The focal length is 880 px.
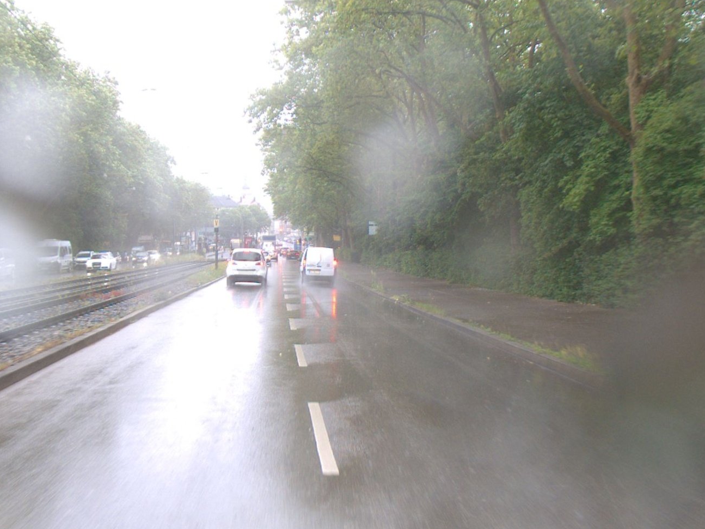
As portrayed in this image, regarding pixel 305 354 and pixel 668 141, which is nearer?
pixel 305 354

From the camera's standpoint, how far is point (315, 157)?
67458 mm

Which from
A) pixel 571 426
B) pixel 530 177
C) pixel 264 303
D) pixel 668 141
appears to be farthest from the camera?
pixel 264 303

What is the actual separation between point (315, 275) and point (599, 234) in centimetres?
2236

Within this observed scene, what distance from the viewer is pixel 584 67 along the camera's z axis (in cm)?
2046

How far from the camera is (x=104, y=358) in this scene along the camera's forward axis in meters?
12.8

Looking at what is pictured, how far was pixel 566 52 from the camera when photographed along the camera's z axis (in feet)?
66.0

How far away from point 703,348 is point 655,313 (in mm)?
6690

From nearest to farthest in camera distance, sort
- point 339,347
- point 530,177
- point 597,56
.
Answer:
point 339,347 → point 597,56 → point 530,177

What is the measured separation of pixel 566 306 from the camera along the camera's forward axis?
23.3 meters

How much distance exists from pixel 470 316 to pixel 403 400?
11500 millimetres

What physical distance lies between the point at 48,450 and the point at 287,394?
133 inches

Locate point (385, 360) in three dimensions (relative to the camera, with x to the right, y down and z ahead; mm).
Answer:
(492, 1360, 13060)

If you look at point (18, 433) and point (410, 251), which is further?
point (410, 251)

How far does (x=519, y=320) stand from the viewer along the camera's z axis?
63.9 ft

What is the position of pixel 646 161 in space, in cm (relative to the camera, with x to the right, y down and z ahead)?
(608, -203, 1841)

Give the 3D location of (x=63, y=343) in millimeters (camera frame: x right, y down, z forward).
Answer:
(-4320, 1126, 13014)

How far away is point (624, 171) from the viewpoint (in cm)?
2225

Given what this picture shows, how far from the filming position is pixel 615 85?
23546 mm

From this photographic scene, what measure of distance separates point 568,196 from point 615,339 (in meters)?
8.15

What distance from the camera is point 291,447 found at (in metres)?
6.94

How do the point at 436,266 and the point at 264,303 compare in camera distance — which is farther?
the point at 436,266

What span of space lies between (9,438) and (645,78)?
17.8 meters
